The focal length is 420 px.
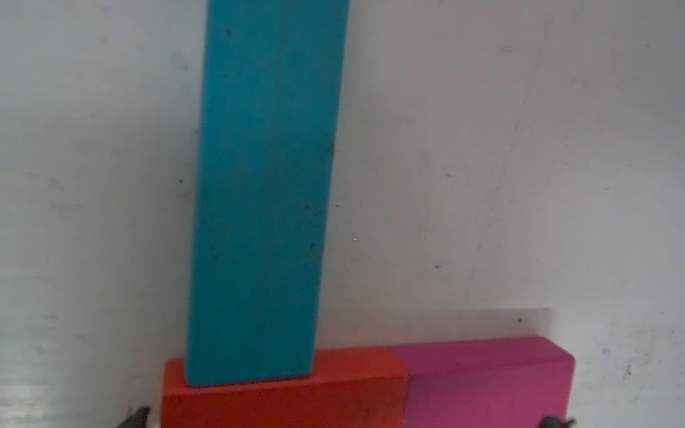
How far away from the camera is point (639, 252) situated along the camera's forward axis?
15.8 cm

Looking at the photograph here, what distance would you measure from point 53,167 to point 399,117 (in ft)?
0.270

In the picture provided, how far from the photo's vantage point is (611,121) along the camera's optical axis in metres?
0.141

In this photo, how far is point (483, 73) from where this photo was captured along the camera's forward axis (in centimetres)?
12.0

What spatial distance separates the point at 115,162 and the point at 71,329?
1.45 inches

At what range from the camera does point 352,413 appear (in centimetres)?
10.7

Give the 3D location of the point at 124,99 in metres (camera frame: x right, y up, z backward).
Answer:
(-0.047, 0.023, -0.088)

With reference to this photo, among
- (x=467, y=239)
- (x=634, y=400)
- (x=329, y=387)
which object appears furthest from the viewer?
(x=634, y=400)

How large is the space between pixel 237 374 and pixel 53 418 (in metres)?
0.044

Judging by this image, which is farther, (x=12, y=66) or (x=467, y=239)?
(x=467, y=239)

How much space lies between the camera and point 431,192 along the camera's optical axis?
0.397 feet

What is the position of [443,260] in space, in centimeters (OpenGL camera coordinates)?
(3.0, -1.3, -12.7)

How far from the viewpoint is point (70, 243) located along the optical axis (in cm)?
9.0

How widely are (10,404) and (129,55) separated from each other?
0.077 m

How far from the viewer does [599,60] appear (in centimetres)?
13.5

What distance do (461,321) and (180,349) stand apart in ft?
0.273

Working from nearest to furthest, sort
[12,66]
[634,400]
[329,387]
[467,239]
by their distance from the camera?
[12,66] < [329,387] < [467,239] < [634,400]

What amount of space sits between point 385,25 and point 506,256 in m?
0.076

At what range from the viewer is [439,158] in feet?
0.393

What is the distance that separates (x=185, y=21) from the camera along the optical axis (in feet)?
0.295

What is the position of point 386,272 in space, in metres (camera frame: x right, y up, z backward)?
(0.012, -0.015, -0.120)

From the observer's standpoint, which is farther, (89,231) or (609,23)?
(609,23)

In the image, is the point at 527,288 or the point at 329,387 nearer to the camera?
the point at 329,387
